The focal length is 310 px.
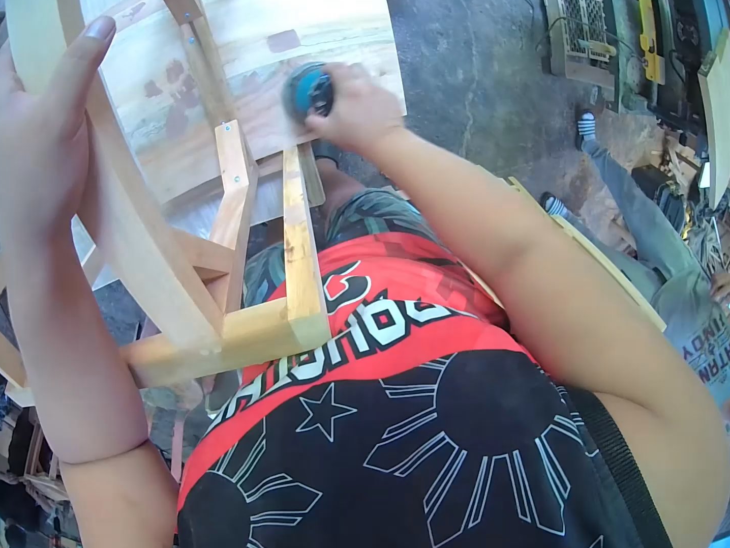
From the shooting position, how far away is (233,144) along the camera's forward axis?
1.384ft

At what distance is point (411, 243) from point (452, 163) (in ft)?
0.563

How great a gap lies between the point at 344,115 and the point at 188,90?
27.3 centimetres

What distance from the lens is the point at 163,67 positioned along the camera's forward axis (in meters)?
0.338

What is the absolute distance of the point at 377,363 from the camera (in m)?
0.190

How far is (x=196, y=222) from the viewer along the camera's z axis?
59.5 cm

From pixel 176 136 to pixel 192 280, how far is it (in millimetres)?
384

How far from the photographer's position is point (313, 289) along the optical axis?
0.233 metres

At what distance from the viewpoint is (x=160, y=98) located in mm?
369

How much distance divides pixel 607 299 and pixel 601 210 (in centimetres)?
189.7

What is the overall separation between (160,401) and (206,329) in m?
1.373

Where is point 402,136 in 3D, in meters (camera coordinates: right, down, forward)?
(0.047, -0.167, 0.354)

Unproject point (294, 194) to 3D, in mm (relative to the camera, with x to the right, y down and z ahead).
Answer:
(-83, -95, 357)

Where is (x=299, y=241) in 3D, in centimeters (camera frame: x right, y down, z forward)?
(-6.0, -3.1, 28.3)

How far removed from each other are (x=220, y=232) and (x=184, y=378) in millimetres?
168

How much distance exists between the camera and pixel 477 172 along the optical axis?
0.971 feet

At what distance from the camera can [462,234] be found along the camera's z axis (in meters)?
0.318

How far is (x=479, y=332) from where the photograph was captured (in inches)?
7.22
